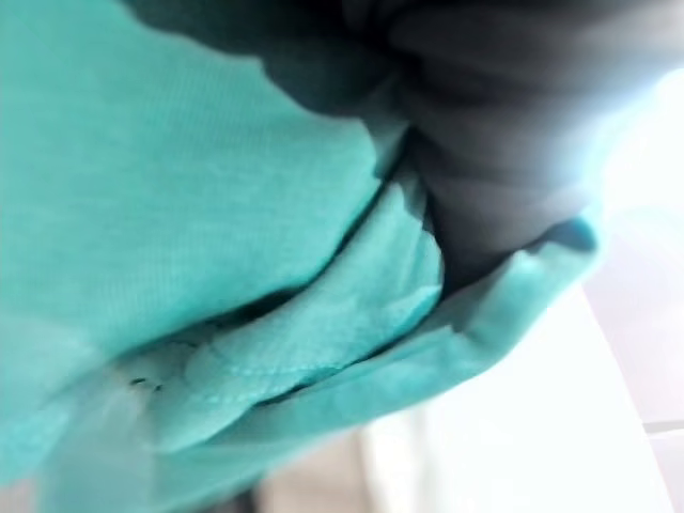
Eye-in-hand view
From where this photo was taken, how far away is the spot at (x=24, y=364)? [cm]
7.0cm
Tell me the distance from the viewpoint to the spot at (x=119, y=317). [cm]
6.5cm
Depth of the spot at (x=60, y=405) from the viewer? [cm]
7.0cm
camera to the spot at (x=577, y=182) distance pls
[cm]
7.7cm
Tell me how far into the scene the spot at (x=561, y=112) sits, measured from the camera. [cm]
6.4cm
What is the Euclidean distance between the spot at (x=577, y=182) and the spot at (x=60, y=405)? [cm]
12.8cm
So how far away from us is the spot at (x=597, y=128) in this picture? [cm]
6.8cm
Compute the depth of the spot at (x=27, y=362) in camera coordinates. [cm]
6.9cm
